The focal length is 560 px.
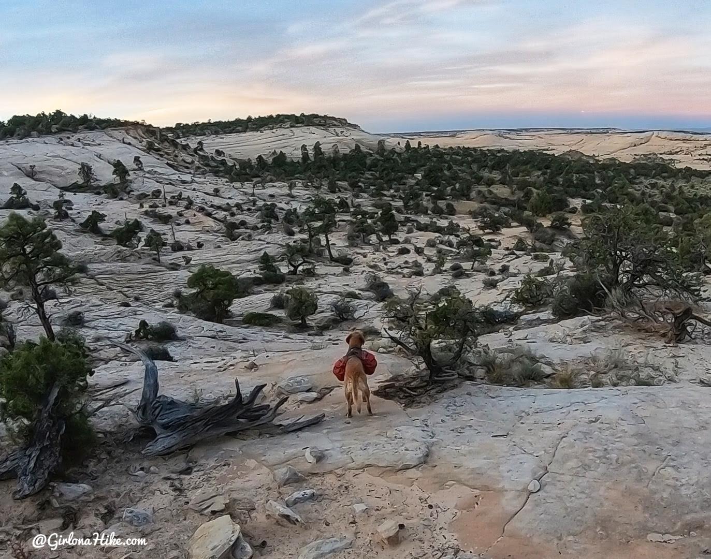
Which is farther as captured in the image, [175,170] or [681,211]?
[175,170]

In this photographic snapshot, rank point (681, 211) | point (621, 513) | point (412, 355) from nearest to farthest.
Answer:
point (621, 513) < point (412, 355) < point (681, 211)

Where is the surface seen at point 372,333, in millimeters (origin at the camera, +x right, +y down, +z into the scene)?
(399, 1251, 13023)

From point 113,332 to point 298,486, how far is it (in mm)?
10722

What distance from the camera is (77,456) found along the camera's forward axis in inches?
226

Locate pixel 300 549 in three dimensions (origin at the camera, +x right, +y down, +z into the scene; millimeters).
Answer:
(-426, 2095, 4328)

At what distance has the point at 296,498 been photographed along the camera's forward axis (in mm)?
4898

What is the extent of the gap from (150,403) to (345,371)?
7.73 feet

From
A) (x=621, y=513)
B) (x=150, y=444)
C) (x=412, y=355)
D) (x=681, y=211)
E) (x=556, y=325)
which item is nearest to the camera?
(x=621, y=513)

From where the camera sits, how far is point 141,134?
163 feet

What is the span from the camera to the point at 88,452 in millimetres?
5887

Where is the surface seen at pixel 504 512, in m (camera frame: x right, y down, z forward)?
(1.21, 1.90, 4.54)

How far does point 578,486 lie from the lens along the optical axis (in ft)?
15.7

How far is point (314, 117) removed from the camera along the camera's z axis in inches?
2921

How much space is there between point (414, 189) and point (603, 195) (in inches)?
474

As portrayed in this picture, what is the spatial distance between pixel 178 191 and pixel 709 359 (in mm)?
33695

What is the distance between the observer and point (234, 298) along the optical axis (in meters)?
16.9

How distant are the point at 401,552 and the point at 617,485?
6.59 ft

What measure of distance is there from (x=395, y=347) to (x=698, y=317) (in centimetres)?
525

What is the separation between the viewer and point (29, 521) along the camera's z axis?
15.7 feet

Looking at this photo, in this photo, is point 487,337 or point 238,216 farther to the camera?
point 238,216

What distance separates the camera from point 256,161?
5284 cm

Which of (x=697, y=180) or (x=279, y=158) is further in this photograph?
(x=279, y=158)
